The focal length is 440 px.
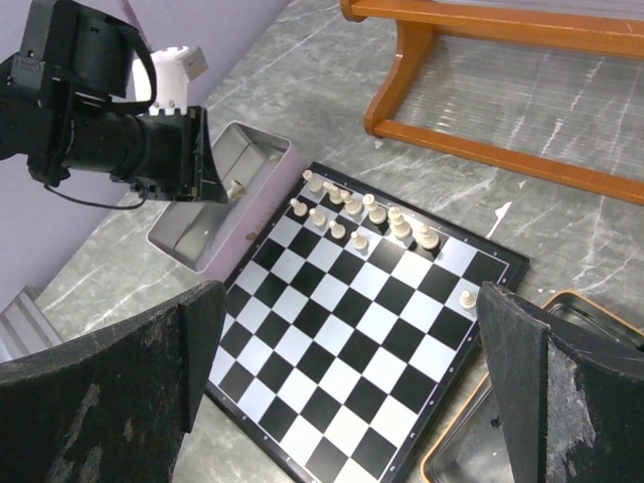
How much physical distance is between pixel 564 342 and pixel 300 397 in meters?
0.369

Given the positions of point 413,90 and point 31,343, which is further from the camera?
point 31,343

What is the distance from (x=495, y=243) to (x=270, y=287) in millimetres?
244

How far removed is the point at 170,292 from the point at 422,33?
1.484 feet

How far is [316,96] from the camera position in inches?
24.28

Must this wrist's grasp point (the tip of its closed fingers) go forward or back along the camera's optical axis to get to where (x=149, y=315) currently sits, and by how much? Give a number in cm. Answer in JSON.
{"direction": "back", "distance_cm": 3.7}

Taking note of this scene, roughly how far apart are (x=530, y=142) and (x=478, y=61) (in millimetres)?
141

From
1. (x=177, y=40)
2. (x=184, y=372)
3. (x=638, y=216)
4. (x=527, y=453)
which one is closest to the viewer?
(x=527, y=453)

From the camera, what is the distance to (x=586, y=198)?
1.327ft

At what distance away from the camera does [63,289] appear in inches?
25.69

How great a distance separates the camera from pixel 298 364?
0.437 metres

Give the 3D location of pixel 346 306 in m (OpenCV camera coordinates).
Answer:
(0.026, 0.066, 0.443)

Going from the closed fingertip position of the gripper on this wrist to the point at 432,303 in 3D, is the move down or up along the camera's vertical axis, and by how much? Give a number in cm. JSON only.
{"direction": "down", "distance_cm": 4.1}

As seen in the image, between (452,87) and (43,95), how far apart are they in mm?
419

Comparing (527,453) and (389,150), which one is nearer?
(527,453)

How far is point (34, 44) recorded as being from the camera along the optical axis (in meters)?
0.339

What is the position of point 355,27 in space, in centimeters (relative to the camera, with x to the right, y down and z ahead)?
(5.1, -32.0, 64.7)

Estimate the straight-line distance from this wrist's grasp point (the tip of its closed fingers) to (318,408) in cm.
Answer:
29.7

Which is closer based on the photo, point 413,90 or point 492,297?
point 492,297

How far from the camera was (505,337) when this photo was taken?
0.115 meters

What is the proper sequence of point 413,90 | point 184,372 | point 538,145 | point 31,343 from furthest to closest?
point 31,343
point 413,90
point 538,145
point 184,372

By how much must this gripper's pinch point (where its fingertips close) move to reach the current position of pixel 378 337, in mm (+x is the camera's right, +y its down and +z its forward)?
(45, 74, 267)

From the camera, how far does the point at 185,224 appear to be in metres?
0.592

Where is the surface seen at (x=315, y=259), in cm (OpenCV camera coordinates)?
(-0.6, 1.9, 48.2)

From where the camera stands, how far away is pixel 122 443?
0.301ft

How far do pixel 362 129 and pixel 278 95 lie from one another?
0.541ft

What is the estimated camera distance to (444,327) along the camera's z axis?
39.4 cm
